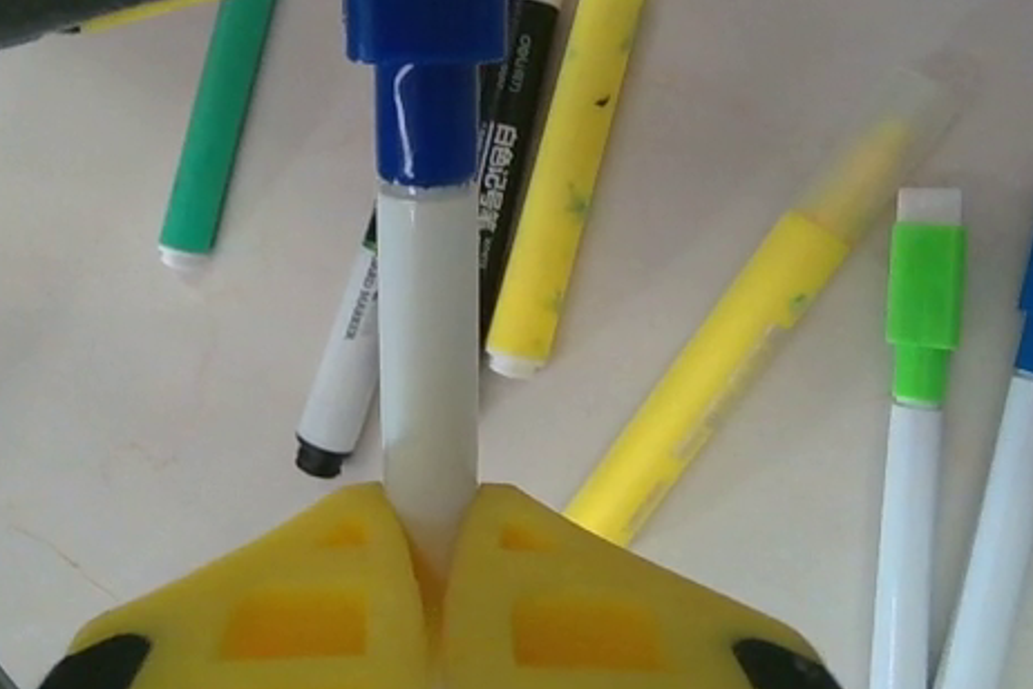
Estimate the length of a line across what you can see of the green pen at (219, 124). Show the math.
True size ≈ 1.7 cm
Opposite edges: (190, 117), (244, 130)
Apparent size = sqrt((244 - 190)^2 + (130 - 117)^2) = 56 px
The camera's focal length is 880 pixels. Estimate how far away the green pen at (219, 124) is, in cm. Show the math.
Depth = focal length * true size / apparent size = 880 * 1.7 / 56 = 26.7 cm
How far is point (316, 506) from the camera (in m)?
0.085
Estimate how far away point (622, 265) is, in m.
0.211
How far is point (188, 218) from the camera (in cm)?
27.1
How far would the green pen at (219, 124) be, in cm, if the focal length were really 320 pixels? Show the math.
Depth = focal length * true size / apparent size = 320 * 1.7 / 56 = 9.7 cm
